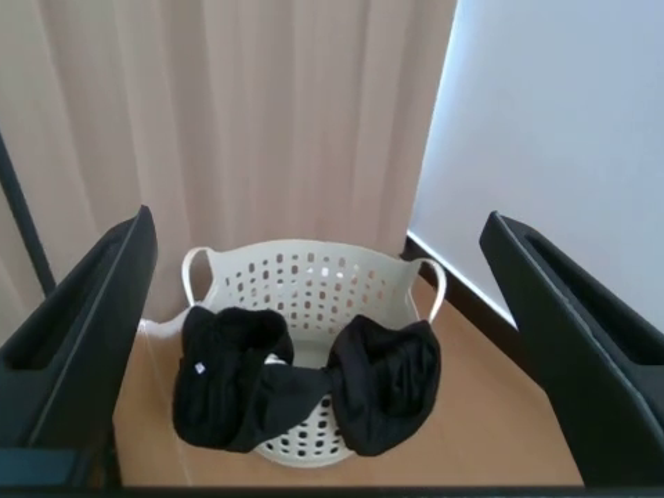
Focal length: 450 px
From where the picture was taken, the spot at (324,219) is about 1.272 metres away.
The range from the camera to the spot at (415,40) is 1.103 metres.
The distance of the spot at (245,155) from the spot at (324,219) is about 0.335 metres.
